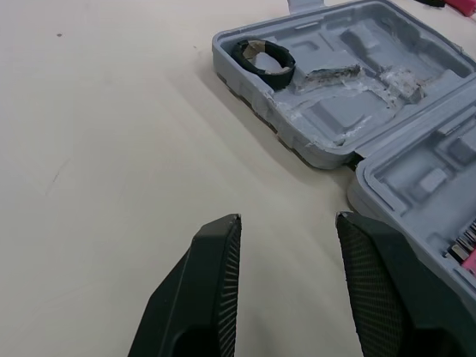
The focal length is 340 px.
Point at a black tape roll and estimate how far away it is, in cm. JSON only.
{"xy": [246, 49], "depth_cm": 22.6}
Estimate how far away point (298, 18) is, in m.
0.26
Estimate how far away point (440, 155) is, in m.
0.21
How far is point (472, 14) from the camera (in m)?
0.38
